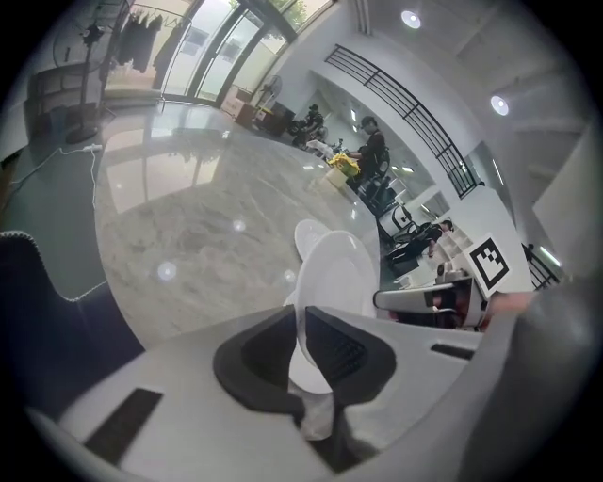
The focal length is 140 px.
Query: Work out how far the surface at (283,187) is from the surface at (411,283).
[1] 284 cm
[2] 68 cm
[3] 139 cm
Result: 1
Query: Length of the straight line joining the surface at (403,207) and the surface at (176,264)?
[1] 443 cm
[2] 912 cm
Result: 1
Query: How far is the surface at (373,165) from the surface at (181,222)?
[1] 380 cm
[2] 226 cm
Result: 2
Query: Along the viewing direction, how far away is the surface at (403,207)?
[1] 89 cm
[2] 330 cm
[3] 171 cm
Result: 2
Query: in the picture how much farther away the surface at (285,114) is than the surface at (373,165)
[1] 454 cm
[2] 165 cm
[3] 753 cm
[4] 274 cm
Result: 2
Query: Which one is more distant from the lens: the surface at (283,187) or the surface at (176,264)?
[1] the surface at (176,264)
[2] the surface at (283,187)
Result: 2
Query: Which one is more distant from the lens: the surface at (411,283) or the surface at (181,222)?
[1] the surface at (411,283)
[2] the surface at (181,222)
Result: 1
